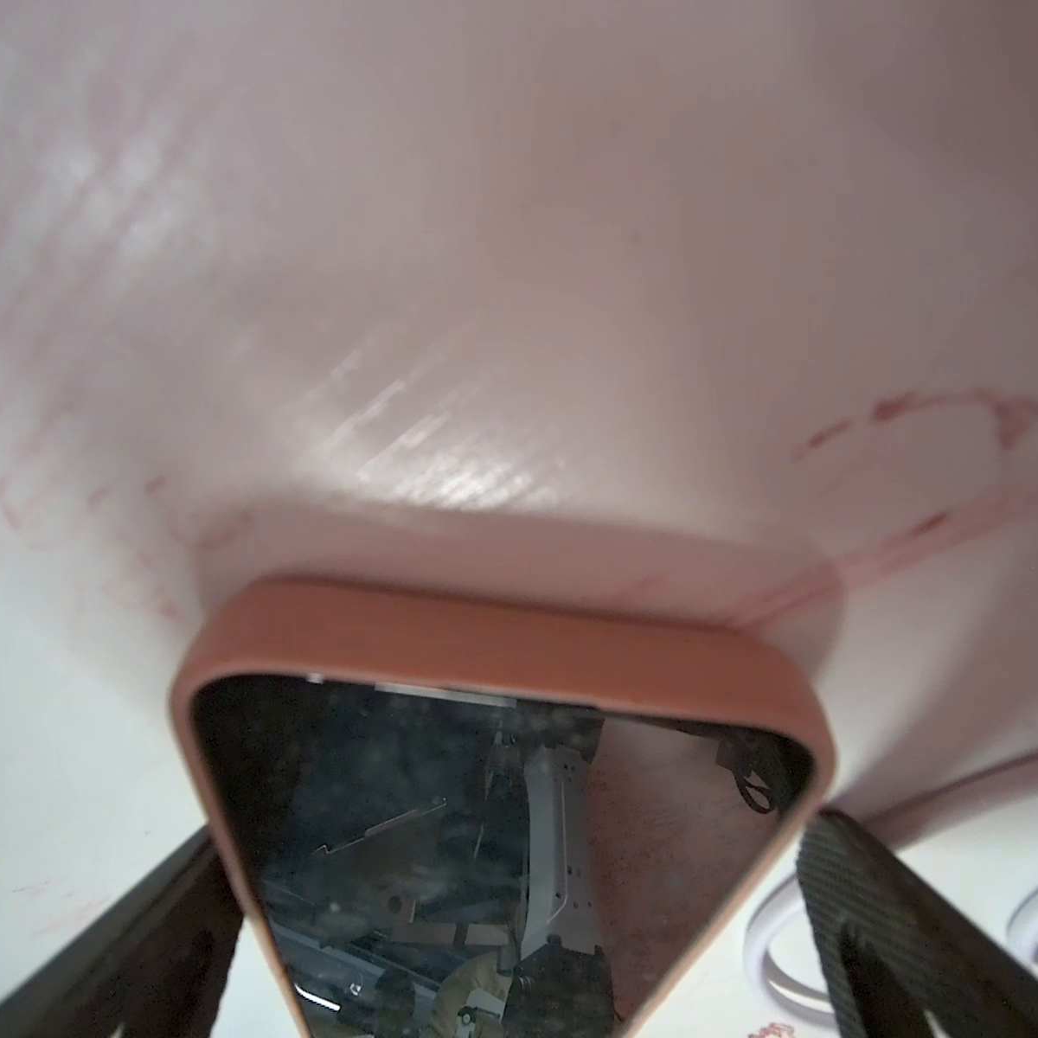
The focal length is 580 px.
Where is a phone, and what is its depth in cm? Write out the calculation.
Location: (505, 794)
Edges: (200, 797), (765, 861)
Size in the image = √((765 − 200)² + (861 − 797)²) = 569 px
Real size ≈ 7.4 cm
Distance from the camera = focal length × real size ÷ size in the image = 580 × 7.4 ÷ 569 = 7.5 cm
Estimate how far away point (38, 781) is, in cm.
9.3
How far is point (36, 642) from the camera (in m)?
0.075
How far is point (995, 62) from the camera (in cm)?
3.9
